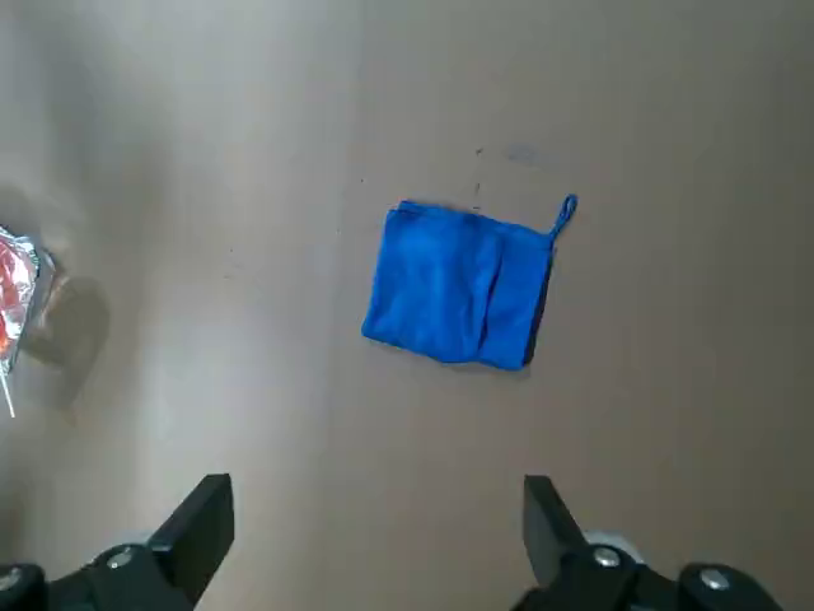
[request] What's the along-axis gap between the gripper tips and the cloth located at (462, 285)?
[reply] 0.346 m.
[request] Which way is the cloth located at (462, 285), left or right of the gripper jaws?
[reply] Right.
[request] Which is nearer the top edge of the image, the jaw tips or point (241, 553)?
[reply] The jaw tips.
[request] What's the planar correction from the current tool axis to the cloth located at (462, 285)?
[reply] Right: 0.061 m, up: 0.037 m.
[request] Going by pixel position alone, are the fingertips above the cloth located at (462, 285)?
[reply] No.
